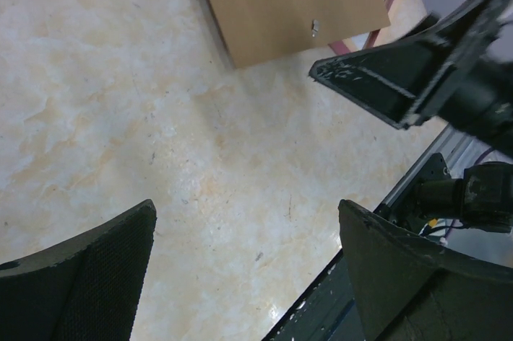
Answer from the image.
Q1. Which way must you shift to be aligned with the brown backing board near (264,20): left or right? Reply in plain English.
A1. The lateral correction needed for the brown backing board near (264,20) is to the right.

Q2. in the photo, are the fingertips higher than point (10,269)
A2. Yes.

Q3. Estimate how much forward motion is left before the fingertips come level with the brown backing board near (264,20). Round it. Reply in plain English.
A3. The forward offset of the brown backing board near (264,20) from the gripper's fingertips along the gripper's pointing direction is 0.28 m.

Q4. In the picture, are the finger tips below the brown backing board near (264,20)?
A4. Yes.

